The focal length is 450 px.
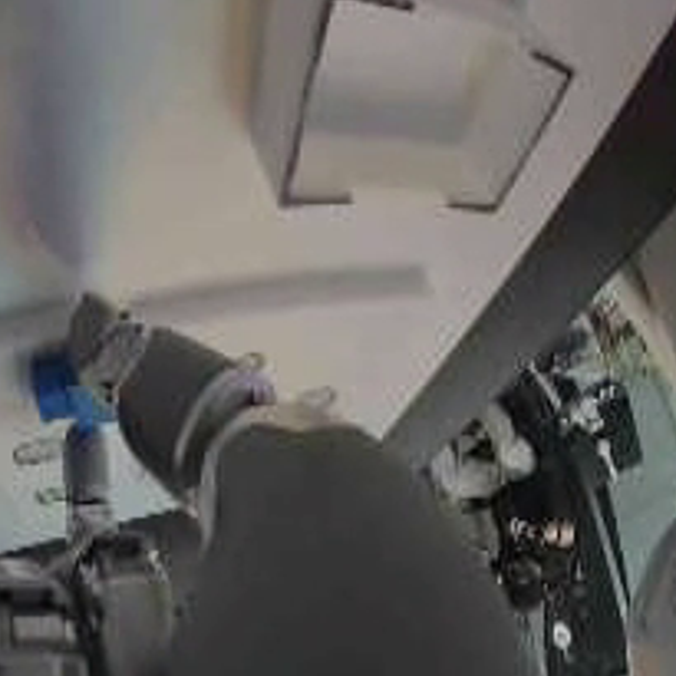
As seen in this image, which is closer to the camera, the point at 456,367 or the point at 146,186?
the point at 146,186

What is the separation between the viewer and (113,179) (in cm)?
9.8

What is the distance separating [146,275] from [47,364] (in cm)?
3.7

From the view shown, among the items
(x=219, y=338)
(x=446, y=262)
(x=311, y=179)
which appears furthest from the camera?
(x=446, y=262)

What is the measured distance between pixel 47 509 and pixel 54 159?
162mm

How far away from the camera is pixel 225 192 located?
0.12m

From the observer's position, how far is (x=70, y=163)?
0.09 metres

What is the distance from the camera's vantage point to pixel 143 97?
89 millimetres

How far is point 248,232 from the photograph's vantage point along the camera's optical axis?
13.1cm

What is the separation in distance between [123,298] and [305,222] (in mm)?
57

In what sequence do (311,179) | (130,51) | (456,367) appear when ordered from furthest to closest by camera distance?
(456,367), (311,179), (130,51)

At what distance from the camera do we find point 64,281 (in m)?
0.11

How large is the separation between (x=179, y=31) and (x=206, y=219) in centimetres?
4.4

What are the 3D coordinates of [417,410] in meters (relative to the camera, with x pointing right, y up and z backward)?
(0.053, -0.036, -0.299)

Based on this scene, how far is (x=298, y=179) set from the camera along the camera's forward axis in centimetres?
10.2

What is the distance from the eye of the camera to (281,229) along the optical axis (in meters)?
0.14

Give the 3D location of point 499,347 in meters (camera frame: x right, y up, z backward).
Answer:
(0.099, -0.001, -0.278)

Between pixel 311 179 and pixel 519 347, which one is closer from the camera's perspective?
pixel 311 179

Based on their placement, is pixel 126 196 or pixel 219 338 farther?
pixel 219 338

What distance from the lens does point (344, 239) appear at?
151 mm

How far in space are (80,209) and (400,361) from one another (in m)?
0.16

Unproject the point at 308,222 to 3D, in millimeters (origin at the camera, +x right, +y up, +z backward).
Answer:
(-8, 28, -139)

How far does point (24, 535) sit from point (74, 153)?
0.20 metres
